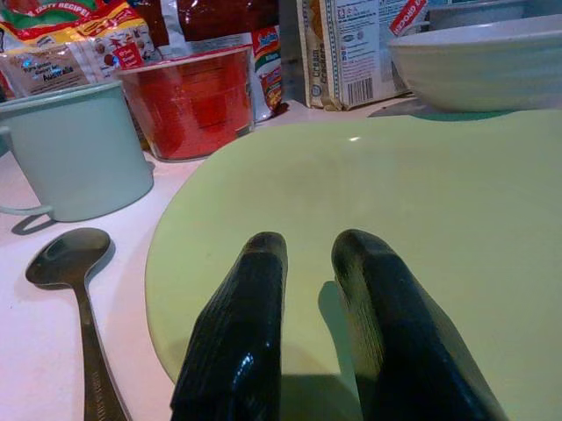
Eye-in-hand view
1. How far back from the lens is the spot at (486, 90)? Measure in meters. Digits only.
0.215
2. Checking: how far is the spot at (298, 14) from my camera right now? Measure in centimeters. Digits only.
40.2
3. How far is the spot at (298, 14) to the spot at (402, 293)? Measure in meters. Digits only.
0.411
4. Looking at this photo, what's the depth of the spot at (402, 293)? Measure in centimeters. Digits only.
6.8
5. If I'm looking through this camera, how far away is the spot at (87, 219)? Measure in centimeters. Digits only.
25.1
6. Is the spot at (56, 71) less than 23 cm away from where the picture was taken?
nope
